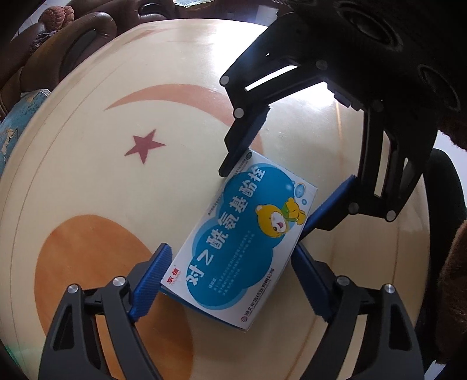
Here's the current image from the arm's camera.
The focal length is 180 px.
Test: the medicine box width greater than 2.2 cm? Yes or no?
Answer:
yes
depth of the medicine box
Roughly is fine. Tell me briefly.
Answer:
Around 10 cm.
